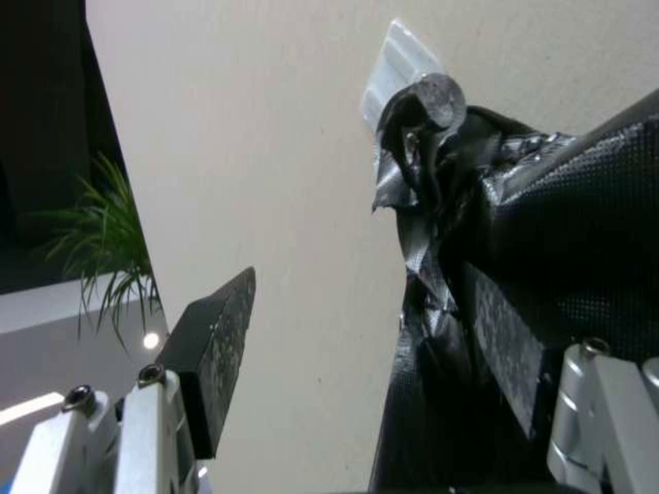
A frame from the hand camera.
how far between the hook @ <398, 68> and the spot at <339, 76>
About 4.8 cm
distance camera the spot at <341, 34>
About 20.9 cm
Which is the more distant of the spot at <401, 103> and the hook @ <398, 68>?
The hook @ <398, 68>
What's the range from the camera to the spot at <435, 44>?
About 16.3 cm
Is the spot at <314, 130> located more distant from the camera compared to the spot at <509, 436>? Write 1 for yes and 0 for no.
1
